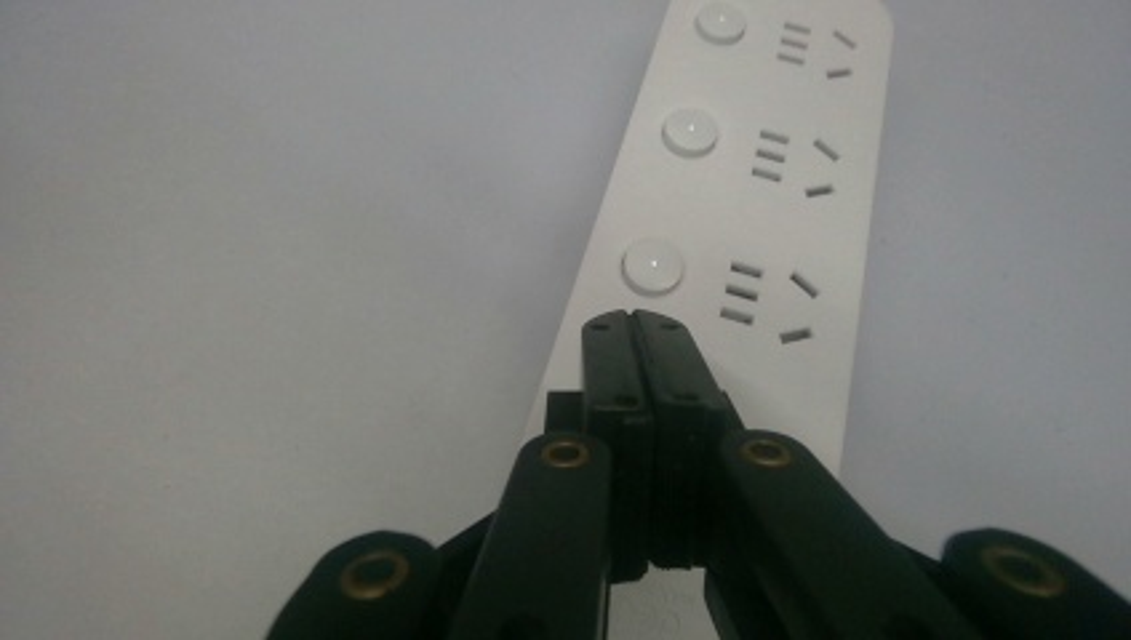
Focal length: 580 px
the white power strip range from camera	16 centimeters.
